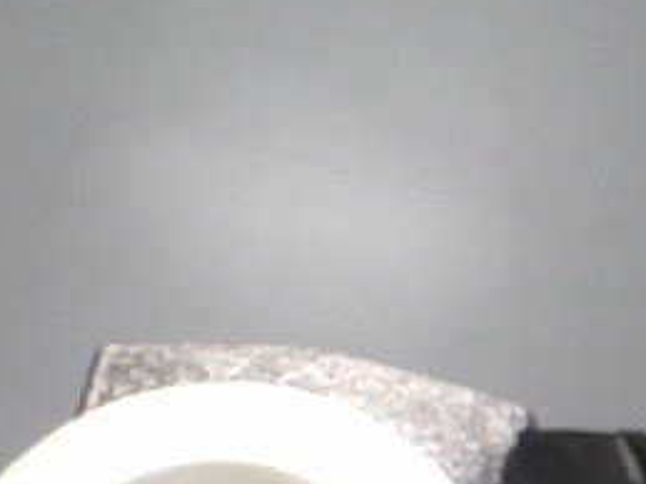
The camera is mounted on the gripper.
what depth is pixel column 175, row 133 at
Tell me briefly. The estimated depth of pixel column 175, row 133 from the camera is 56.5 inches.
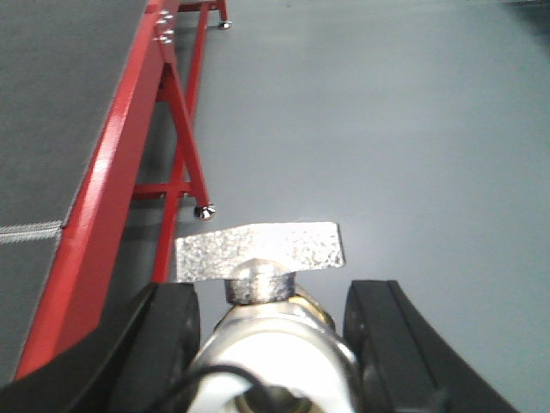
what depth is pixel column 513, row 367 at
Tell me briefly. The estimated depth of pixel column 513, row 367 from the camera is 44.4 inches.
